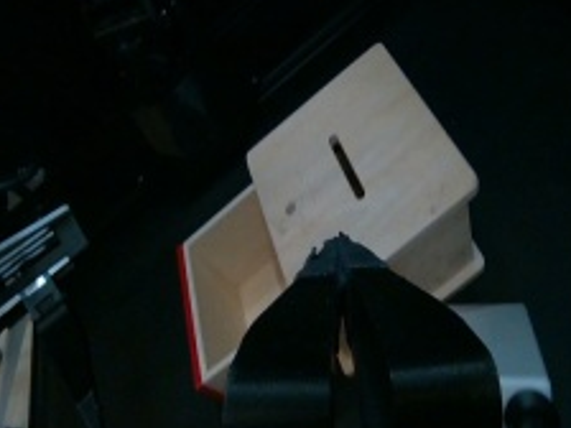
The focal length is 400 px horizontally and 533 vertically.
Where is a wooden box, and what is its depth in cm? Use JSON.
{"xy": [365, 159], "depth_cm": 32.5}
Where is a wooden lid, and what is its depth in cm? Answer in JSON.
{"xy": [411, 174], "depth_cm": 30.5}
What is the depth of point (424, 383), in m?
0.07
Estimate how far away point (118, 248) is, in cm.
55.4
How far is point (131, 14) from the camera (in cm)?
45.4
